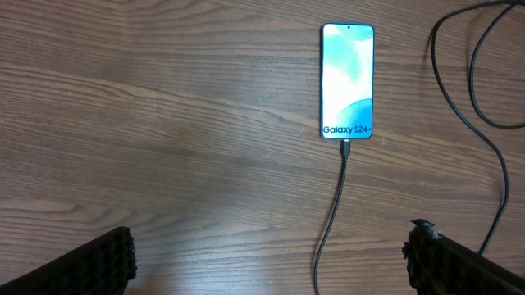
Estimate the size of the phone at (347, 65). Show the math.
Real size: about 15.6 cm
Edges: (346, 139), (348, 24)
Size in pixels = sqrt((348 - 346)^2 + (139 - 24)^2) = 115 px
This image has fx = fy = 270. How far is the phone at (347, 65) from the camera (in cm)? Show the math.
Depth = focal length * real size / size in pixels = 270 * 15.6 / 115 = 36.6 cm
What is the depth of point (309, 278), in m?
0.393
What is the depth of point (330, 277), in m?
0.397
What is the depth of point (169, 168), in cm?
35.2
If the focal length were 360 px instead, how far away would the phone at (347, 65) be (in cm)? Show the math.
Depth = focal length * real size / size in pixels = 360 * 15.6 / 115 = 48.8 cm
